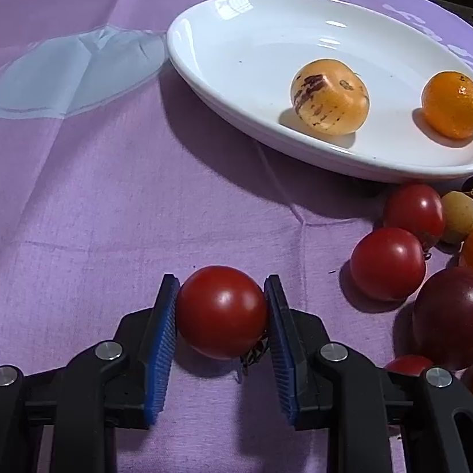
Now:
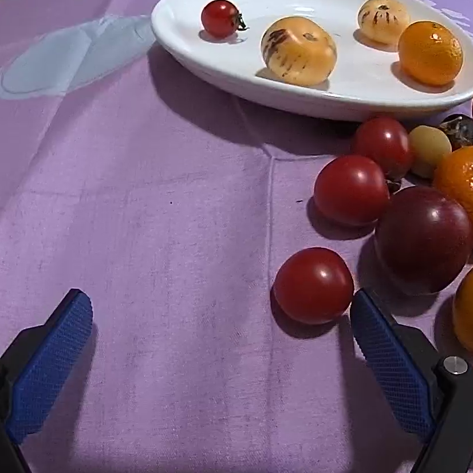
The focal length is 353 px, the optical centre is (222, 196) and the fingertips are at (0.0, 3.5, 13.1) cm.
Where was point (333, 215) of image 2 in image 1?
[371, 291]
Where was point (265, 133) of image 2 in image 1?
[292, 189]
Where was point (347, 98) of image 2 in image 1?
[389, 164]
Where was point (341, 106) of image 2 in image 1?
[380, 171]
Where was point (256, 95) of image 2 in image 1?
[283, 145]
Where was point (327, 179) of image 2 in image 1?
[367, 253]
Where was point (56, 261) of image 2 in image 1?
[65, 332]
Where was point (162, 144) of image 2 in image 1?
[180, 194]
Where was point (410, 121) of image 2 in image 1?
[439, 184]
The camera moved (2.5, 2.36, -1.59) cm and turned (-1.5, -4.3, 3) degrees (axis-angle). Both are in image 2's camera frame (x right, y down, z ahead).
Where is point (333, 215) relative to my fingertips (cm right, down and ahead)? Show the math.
Match in image 1: (371, 291)
Lens distortion: too large to triangulate
Depth by eye ≈ 14.0 cm
Right of the camera ≈ 4.6 cm
Down from the camera ≈ 0.8 cm
Offset = (right, down, depth) - fingertips = (4.6, 0.8, 14.0) - (0.0, 3.5, 13.1) = (4.6, -2.7, 0.9) cm
Would the fingertips close on that exact spot? no
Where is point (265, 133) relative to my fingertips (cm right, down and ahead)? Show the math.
Match in image 1: (292, 189)
Lens distortion: small
Without the rotation = (292, 189) rotated by (1.5, 4.3, -3) degrees = (319, 175)
Parallax in x = 319 - 265 = 54 px
Pixels from centre = 319 - 222 = 97 px
Depth = (focal length × move right - pixels from centre × move ahead) / parallax = (353 × 2.5 - 97 × (-1.59)) / 54 = (882.5 - (-154.23)) / 54 = 1036.73 / 54 = 19.2 cm
Right of the camera = (x - centre x) × depth / focal length = (265 - 222) × 19.2 / 353 = 2.3 cm
Down from the camera = (y - centre y) × depth / focal length = (133 - 196) × 19.2 / 353 = -3.4 cm
Offset = (right, down, depth) - fingertips = (2.3, -3.4, 19.2) - (0.0, 3.5, 13.1) = (2.3, -6.9, 6.1) cm
Would the fingertips close on that exact spot? no
